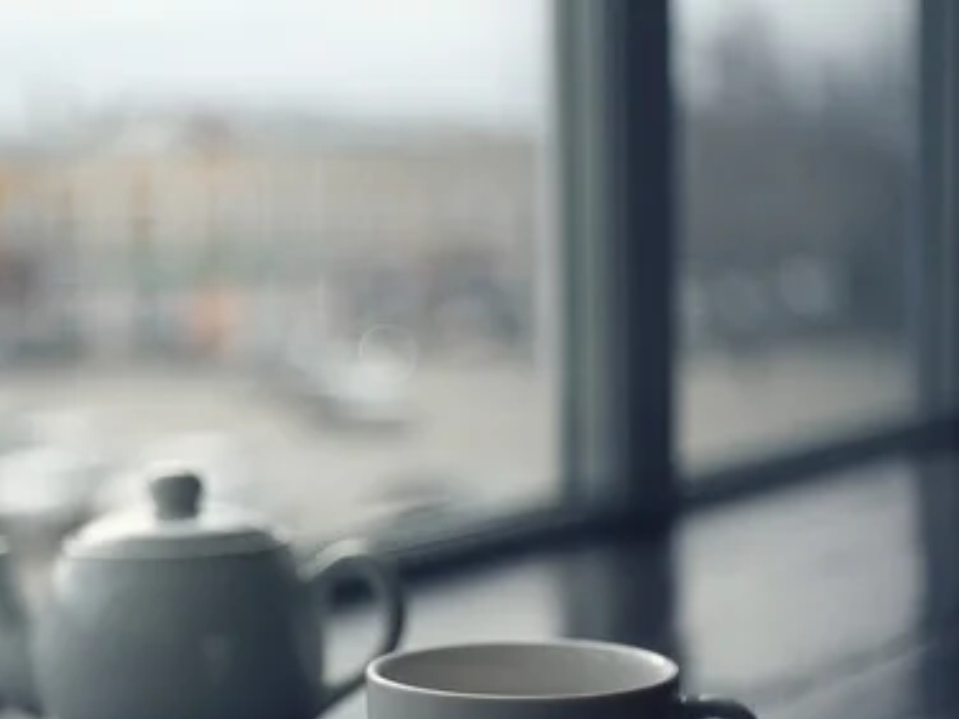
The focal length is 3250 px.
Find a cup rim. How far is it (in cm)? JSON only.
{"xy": [521, 646], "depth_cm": 108.9}
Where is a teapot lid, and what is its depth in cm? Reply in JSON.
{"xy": [174, 526], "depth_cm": 122.8}
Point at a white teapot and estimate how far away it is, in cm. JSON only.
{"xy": [174, 636], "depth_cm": 120.7}
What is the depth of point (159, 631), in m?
1.206
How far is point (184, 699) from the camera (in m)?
1.220
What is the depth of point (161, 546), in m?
1.216
